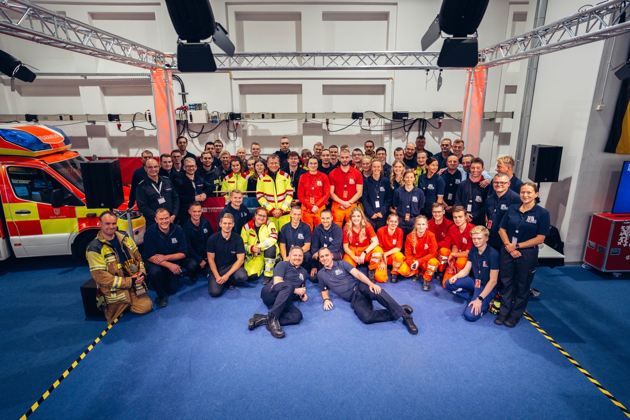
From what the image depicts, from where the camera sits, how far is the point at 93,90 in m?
9.16

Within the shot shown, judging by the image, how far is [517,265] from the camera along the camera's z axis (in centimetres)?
441

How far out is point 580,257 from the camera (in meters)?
6.25

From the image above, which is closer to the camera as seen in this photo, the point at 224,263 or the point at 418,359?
the point at 418,359

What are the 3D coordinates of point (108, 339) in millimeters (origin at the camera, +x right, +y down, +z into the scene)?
(-2545, 1605, 4223)

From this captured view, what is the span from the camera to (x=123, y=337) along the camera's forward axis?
4273 millimetres

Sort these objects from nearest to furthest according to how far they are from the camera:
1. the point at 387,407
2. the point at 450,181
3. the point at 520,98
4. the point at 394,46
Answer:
the point at 387,407 < the point at 450,181 < the point at 520,98 < the point at 394,46

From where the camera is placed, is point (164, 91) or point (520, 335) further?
point (164, 91)

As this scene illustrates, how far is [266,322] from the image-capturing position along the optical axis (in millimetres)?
4453

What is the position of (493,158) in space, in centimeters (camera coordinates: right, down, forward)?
(528, -151, 1010)

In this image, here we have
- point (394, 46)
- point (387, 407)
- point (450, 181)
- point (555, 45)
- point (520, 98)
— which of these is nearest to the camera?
point (387, 407)

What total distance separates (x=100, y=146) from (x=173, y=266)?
6.52m

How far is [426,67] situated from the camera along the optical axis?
6.70 m

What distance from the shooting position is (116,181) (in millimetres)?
5016

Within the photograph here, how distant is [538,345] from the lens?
407 cm

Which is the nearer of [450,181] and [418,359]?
[418,359]

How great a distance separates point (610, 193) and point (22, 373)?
8.93m

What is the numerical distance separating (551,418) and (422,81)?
27.4ft

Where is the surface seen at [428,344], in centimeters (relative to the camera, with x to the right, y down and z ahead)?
(136, 161, 411)

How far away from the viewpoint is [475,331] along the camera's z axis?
4.36 m

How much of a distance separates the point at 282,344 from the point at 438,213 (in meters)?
3.18

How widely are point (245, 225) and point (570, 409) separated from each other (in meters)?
4.58

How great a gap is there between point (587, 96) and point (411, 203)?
3.41 metres
